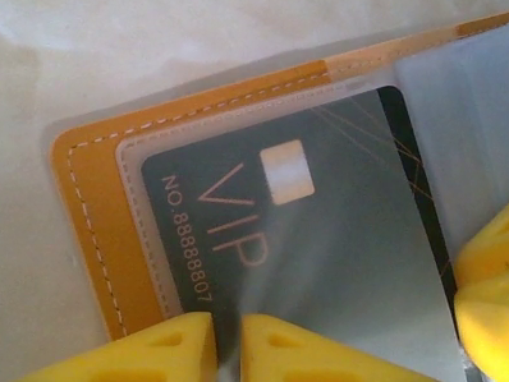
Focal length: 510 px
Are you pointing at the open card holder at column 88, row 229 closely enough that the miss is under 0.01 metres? No
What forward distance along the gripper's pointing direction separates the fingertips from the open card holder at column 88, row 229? 0.7 centimetres
